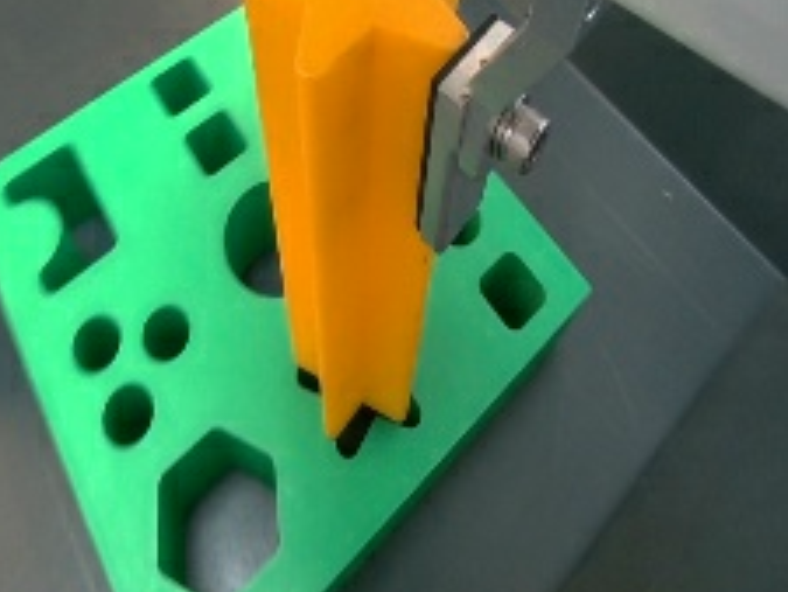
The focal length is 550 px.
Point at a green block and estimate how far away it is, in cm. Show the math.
Pixel: (120, 243)
Opposite edges: (18, 156), (405, 507)
Size in the image = sqrt((405 - 18)^2 + (507 - 156)^2) = 522 px
Physical size ≈ 23.7 cm
Distance = focal length * physical size / size in the image = 550 * 23.7 / 522 = 25.0 cm
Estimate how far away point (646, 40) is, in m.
0.343
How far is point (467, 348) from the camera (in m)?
0.251
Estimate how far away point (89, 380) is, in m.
0.240
